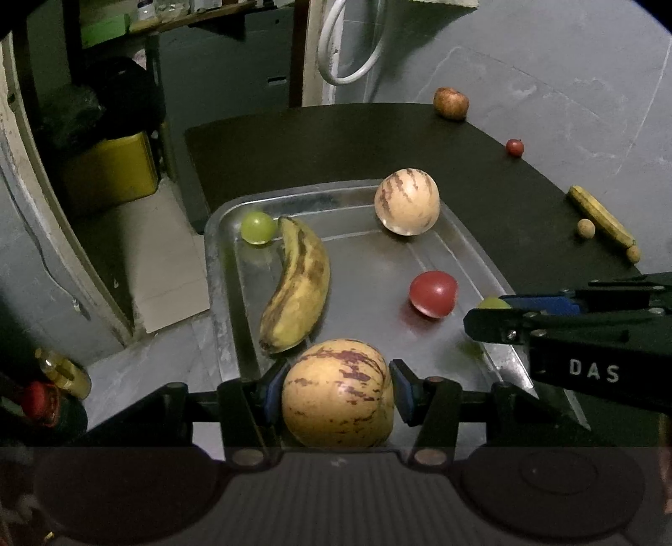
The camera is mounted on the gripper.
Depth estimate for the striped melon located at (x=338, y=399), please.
Its depth is about 11.1cm.
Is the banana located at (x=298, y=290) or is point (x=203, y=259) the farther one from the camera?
Point (x=203, y=259) is further away.
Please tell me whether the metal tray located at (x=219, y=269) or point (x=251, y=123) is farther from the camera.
That's point (x=251, y=123).
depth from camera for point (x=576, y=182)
Close to 35.7cm.
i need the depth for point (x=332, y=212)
Looks like 26.2cm.
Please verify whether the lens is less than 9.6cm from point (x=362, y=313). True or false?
False
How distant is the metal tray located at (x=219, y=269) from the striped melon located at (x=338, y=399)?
roughly 12.7cm
